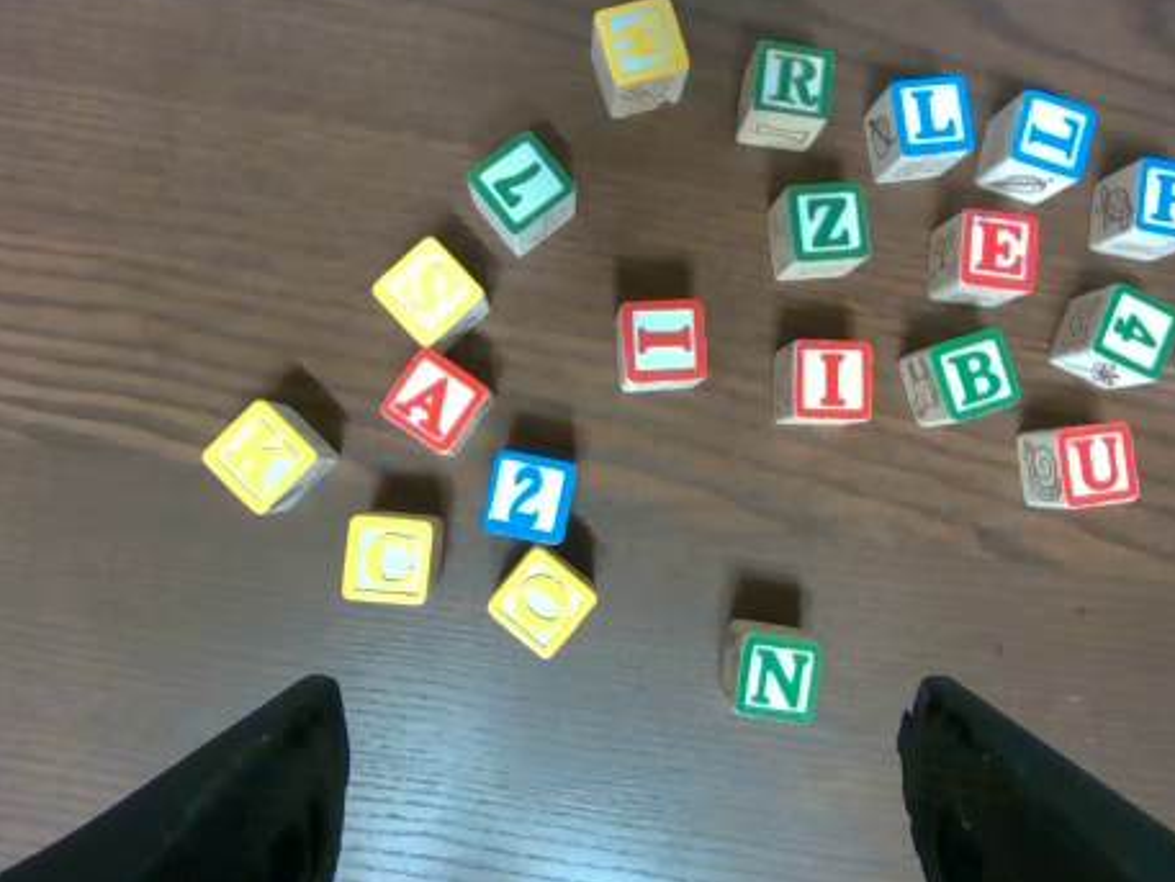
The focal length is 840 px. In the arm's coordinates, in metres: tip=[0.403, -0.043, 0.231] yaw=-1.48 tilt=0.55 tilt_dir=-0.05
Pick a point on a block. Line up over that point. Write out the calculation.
Block: pixel (271, 456)
Spot straight below the gripper: (562, 571)
Error right in the image ~ -0.104 m
Error up in the image ~ 0.040 m
Image right, in the arm's axes = (cos(yaw), sin(yaw)) = (cos(-1.48), sin(-1.48)) = (0.091, -0.996)
Image up, in the arm's axes = (-sin(yaw), cos(yaw)) = (0.996, 0.091)
Move = error right * image right + error up * image up = -0.104 * (0.091, -0.996) + 0.040 * (0.996, 0.091) = (0.030, 0.107) m
Target = tip + move = (0.403, -0.043) + (0.030, 0.107) = (0.433, 0.064) m
Distance to move = sqrt(0.030**2 + 0.107**2) = 0.111 m
Already lined up (within 0.02 m)? 0.111 >= 0.02, so no
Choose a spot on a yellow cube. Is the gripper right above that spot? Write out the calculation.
Yellow cube: pixel (541, 605)
Spot straight below the gripper: (562, 571)
Error right in the image ~ -0.007 m
Error up in the image ~ -0.012 m
Image right, in the arm's axes = (cos(yaw), sin(yaw)) = (cos(-1.48), sin(-1.48)) = (0.091, -0.996)
Image up, in the arm's axes = (-sin(yaw), cos(yaw)) = (0.996, 0.091)
Move = error right * image right + error up * image up = -0.007 * (0.091, -0.996) + (-0.012) * (0.996, 0.091) = (-0.013, 0.006) m
Target = tip + move = (0.403, -0.043) + (-0.013, 0.006) = (0.390, -0.037) m
Distance to move = sqrt((-0.013)**2 + 0.006**2) = 0.014 m
Lined up (within 0.02 m)? 0.014 < 0.02, so yes
